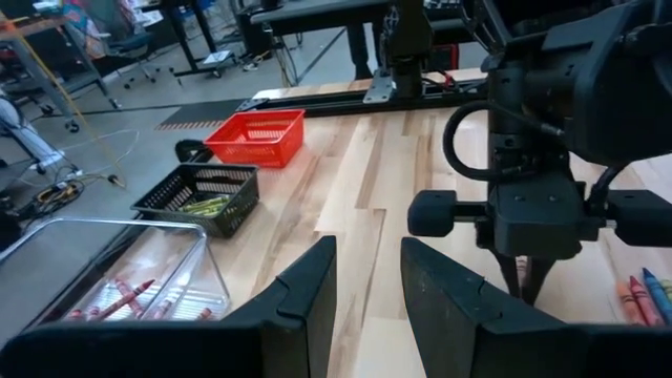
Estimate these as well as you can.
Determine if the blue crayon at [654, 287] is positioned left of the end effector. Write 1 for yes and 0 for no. 0
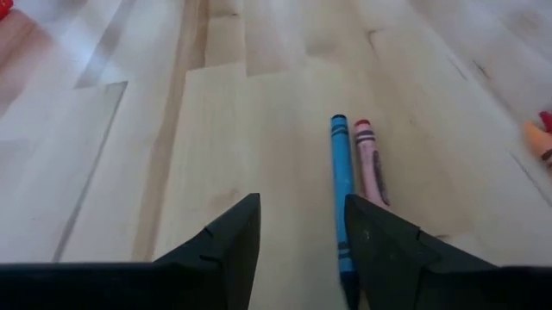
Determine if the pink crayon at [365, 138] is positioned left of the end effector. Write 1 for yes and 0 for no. 0
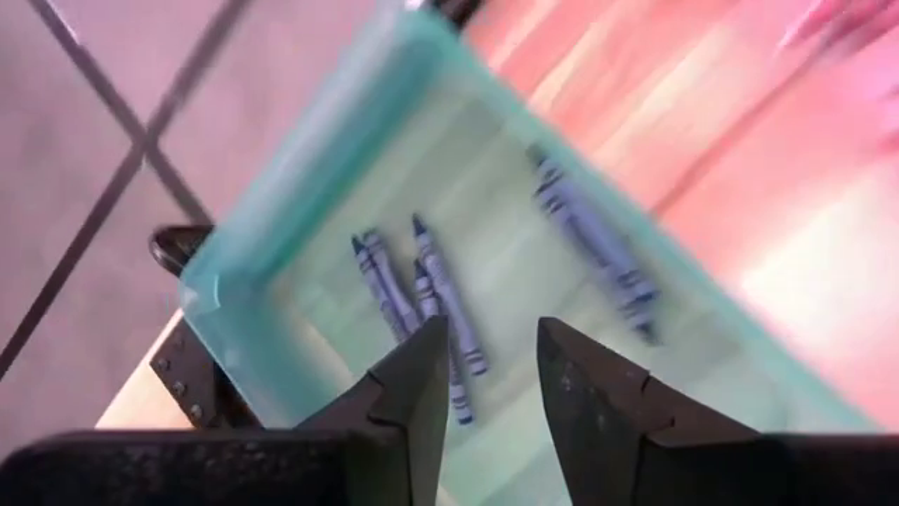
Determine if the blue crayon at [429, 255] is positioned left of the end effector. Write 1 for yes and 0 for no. 1
